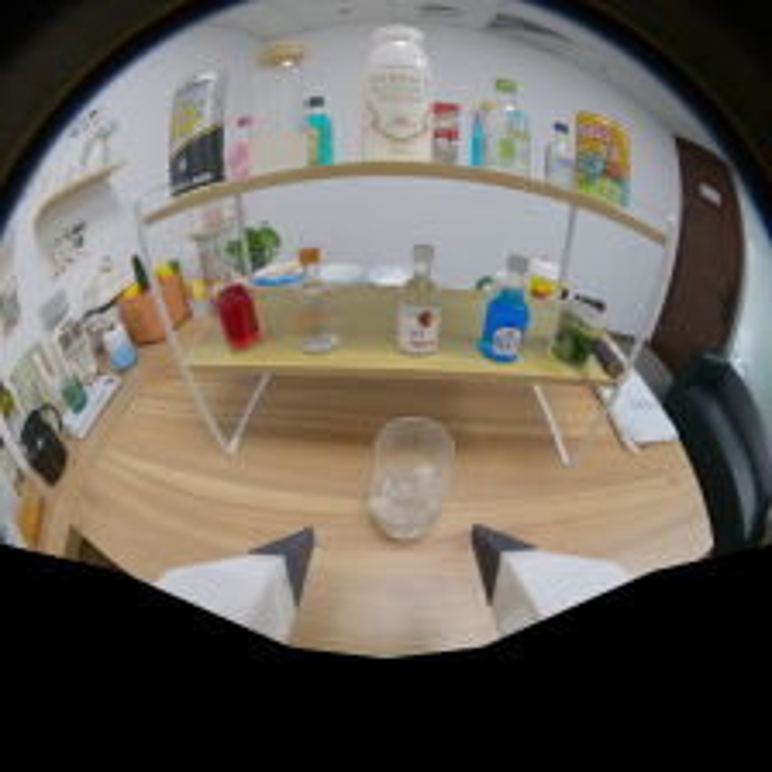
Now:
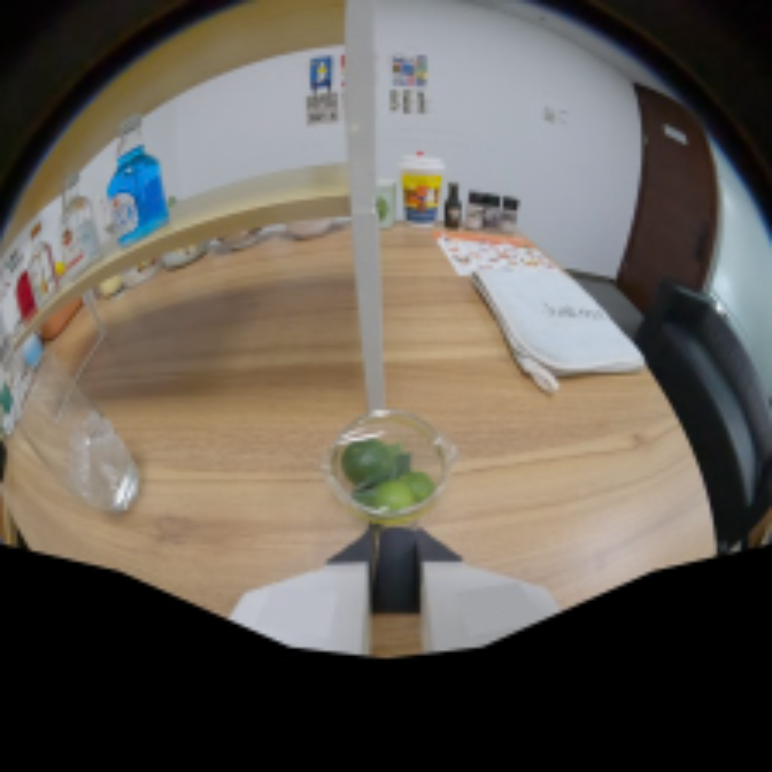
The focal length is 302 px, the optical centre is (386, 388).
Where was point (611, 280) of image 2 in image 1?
[646, 342]
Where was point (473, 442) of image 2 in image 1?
[607, 480]
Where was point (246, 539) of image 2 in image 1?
[524, 535]
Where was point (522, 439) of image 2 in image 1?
[624, 478]
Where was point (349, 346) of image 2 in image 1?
[540, 423]
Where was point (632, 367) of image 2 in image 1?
[671, 438]
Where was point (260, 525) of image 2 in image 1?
[529, 526]
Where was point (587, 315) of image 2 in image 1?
[649, 407]
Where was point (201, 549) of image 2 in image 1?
hidden
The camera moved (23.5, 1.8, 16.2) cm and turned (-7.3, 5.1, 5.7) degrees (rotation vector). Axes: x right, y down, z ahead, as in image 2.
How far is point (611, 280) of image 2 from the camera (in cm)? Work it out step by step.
In image 1: (646, 342)
Lens distortion: too large to triangulate
Estimated depth ≈ 209.0 cm
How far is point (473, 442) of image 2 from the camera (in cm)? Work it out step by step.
In image 1: (607, 480)
Lens distortion: too large to triangulate
Estimated depth ≈ 21.1 cm
